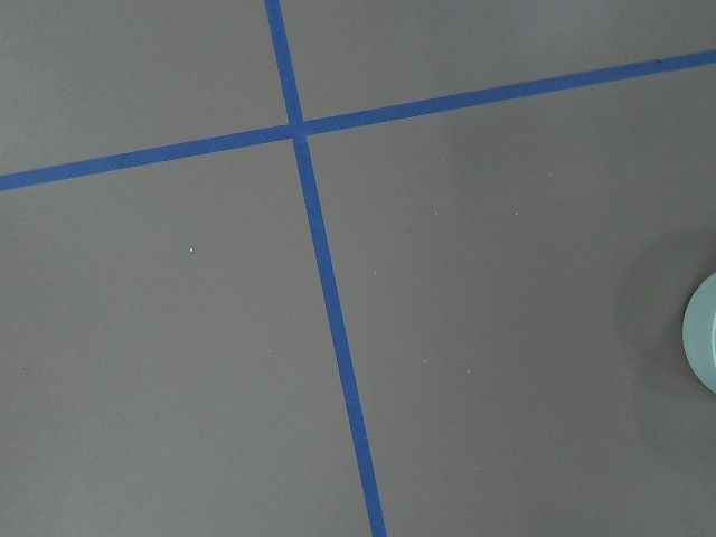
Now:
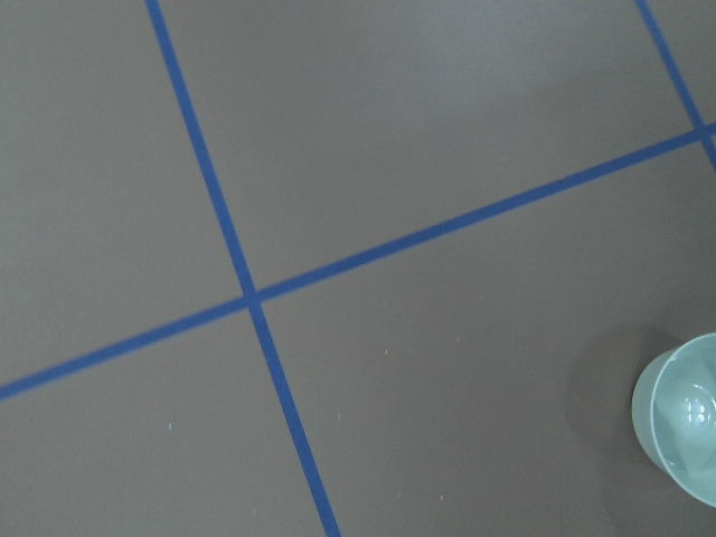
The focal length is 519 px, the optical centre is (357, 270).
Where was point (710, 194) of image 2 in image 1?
out of view
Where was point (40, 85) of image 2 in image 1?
out of view
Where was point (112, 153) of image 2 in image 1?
out of view
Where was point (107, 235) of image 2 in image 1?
out of view
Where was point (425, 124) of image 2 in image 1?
out of view
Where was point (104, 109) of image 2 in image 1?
out of view
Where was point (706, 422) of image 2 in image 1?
out of view
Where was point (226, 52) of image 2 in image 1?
out of view
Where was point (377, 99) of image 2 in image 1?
out of view
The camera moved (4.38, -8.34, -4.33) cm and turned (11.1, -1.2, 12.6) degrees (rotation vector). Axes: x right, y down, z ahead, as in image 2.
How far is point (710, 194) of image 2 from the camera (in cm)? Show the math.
In image 1: out of view, so can't triangulate
Estimated depth: about 45.9 cm
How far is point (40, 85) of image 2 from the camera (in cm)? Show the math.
In image 1: out of view, so can't triangulate
Estimated depth: about 45.1 cm
